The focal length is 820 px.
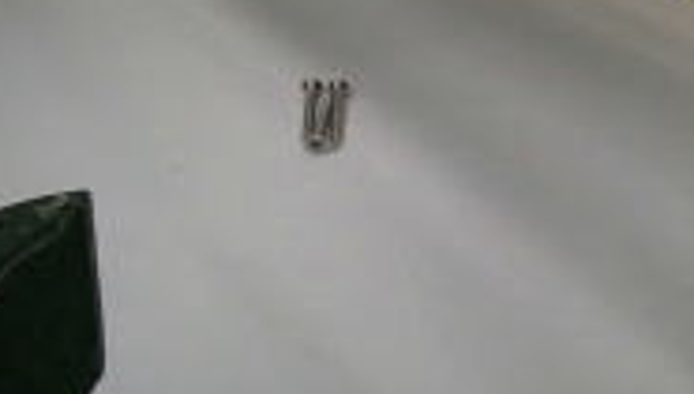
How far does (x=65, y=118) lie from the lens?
265 mm

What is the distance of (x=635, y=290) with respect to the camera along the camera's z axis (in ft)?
0.62

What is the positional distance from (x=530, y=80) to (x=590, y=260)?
0.233 feet

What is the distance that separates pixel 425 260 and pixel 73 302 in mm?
131

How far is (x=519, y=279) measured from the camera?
195mm

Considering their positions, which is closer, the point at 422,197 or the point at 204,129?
the point at 422,197

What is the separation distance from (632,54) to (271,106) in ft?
0.37

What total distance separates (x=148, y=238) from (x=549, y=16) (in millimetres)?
147

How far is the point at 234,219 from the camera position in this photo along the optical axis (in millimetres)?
224

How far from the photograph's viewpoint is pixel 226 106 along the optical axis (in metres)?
0.26

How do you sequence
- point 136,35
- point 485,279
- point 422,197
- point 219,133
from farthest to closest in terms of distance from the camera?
point 136,35
point 219,133
point 422,197
point 485,279

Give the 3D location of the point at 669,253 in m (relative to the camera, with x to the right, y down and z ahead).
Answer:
(0.078, 0.014, 0.194)

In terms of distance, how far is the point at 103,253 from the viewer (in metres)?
0.22

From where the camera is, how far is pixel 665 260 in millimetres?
192

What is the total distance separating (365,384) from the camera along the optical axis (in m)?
0.18

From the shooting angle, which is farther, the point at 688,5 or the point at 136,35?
the point at 136,35

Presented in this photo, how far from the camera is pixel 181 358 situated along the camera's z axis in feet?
0.64

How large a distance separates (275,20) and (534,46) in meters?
0.09

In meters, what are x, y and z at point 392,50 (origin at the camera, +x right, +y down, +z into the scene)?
(0.015, -0.048, 0.266)

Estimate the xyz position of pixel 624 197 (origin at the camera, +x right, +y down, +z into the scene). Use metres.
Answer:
(0.073, 0.000, 0.208)

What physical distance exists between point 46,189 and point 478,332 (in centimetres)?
13.3

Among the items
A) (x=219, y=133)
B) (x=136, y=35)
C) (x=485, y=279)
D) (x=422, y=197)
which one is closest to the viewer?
(x=485, y=279)

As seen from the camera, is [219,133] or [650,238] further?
[219,133]
